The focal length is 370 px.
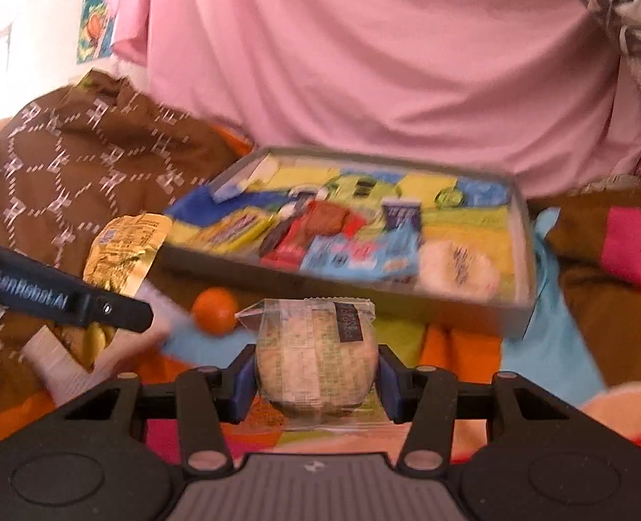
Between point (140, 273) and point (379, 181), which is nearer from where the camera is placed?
point (140, 273)

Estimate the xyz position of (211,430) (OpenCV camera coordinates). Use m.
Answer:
(-0.021, 0.033, 0.065)

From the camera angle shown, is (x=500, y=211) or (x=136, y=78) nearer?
(x=500, y=211)

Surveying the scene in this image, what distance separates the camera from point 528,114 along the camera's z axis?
0.418 meters

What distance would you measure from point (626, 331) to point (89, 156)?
0.587 metres

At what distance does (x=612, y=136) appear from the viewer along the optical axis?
384 millimetres

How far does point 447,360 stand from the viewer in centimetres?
24.3

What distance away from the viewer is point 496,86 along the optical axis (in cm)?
41.3

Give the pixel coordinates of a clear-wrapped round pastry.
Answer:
(315, 356)

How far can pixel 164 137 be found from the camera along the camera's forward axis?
40.1 cm

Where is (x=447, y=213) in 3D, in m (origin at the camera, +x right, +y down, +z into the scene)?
(0.144, -0.053, 0.398)

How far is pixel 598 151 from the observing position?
0.392 metres

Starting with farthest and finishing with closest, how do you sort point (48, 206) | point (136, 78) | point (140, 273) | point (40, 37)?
point (40, 37) → point (136, 78) → point (48, 206) → point (140, 273)

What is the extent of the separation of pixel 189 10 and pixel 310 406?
2.099 feet

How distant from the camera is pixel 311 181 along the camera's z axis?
1.569 ft

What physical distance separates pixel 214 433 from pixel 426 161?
0.442 m

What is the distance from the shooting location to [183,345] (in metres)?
0.269

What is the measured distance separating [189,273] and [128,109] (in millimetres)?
272
